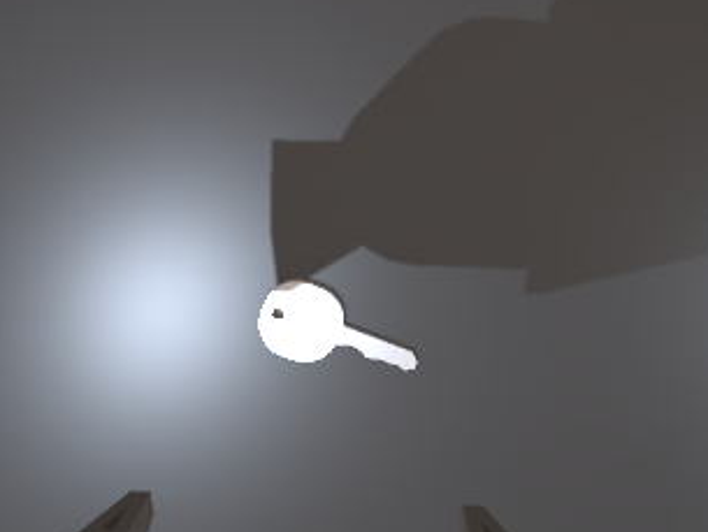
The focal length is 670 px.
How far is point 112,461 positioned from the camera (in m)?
0.24

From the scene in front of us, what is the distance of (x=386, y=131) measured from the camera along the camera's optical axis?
206mm

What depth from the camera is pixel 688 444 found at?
0.780ft

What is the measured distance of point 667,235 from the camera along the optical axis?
0.706ft

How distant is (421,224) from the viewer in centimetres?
21.4

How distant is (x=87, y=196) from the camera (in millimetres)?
210

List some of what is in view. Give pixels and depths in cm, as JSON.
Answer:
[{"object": "key", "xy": [319, 326], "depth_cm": 22.0}]

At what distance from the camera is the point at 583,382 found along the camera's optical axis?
0.23 meters

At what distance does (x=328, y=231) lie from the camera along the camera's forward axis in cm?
21.5

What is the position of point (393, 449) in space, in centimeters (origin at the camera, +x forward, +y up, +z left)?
(23.6, -6.7, -1.5)
